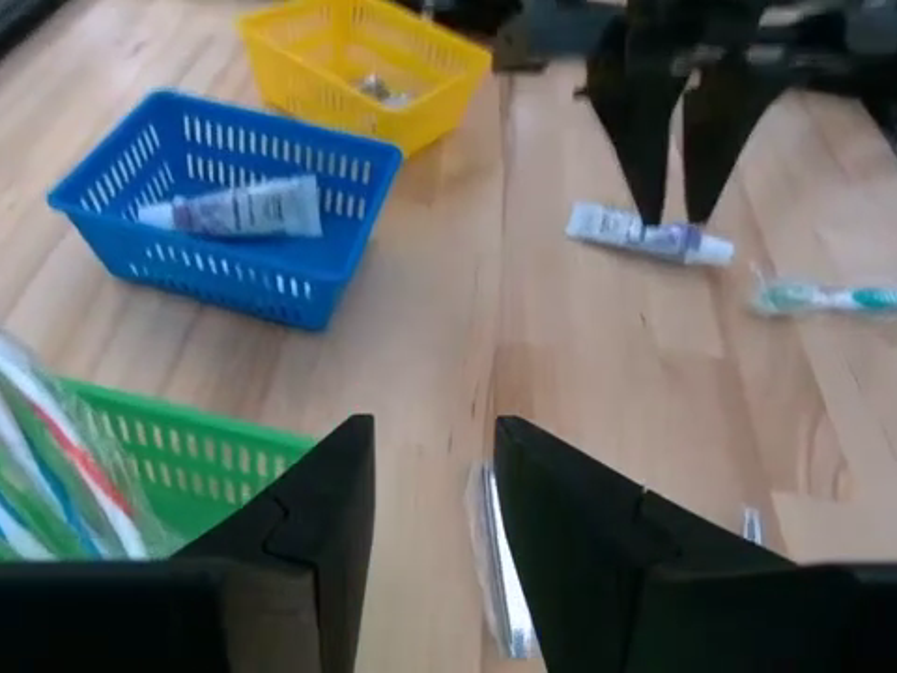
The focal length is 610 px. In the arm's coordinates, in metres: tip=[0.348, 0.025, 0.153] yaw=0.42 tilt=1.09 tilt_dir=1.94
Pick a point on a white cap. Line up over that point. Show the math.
White cap: at (716, 251)
Where the gripper would land: below the image
Error right in the image ≈ 0.213 m
Error up in the image ≈ 0.240 m
Image right, in the arm's axes = (cos(yaw), sin(yaw)) = (cos(0.42), sin(0.42)) = (0.913, 0.408)
Image up, in the arm's axes = (-sin(yaw), cos(yaw)) = (-0.408, 0.913)
Move = error right · image right + error up · image up = 0.213 · (0.913, 0.408) + 0.240 · (-0.408, 0.913) = (0.097, 0.306) m
Target = tip + move = (0.348, 0.025) + (0.097, 0.306) = (0.445, 0.331) m
Distance to move = √(0.097² + 0.306²) = 0.321 m
Already lined up (within 0.02 m)? 0.321 ≥ 0.02, so no
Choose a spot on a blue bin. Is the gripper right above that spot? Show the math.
Blue bin: at (193, 146)
Where the gripper would land: below the image
Error right in the image ≈ -0.117 m
Error up in the image ≈ 0.276 m
Image right, in the arm's axes = (cos(yaw), sin(yaw)) = (cos(0.42), sin(0.42)) = (0.913, 0.408)
Image up, in the arm's axes = (-sin(yaw), cos(yaw)) = (-0.408, 0.913)
Move = error right · image right + error up · image up = -0.117 · (0.913, 0.408) + 0.276 · (-0.408, 0.913) = (-0.219, 0.204) m
Target = tip + move = (0.348, 0.025) + (-0.219, 0.204) = (0.129, 0.229) m
Distance to move = √((-0.219)² + 0.204²) = 0.299 m
Lined up (within 0.02 m)? 0.299 ≥ 0.02, so no
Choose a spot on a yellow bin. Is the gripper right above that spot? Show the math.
Yellow bin: at (322, 43)
Where the gripper would land: below the image
Error right in the image ≈ -0.050 m
Error up in the image ≈ 0.433 m
Image right, in the arm's axes = (cos(yaw), sin(yaw)) = (cos(0.42), sin(0.42)) = (0.913, 0.408)
Image up, in the arm's axes = (-sin(yaw), cos(yaw)) = (-0.408, 0.913)
Move = error right · image right + error up · image up = -0.050 · (0.913, 0.408) + 0.433 · (-0.408, 0.913) = (-0.222, 0.375) m
Target = tip + move = (0.348, 0.025) + (-0.222, 0.375) = (0.126, 0.400) m
Distance to move = √((-0.222)² + 0.375²) = 0.436 m
Lined up (within 0.02 m)? 0.436 ≥ 0.02, so no
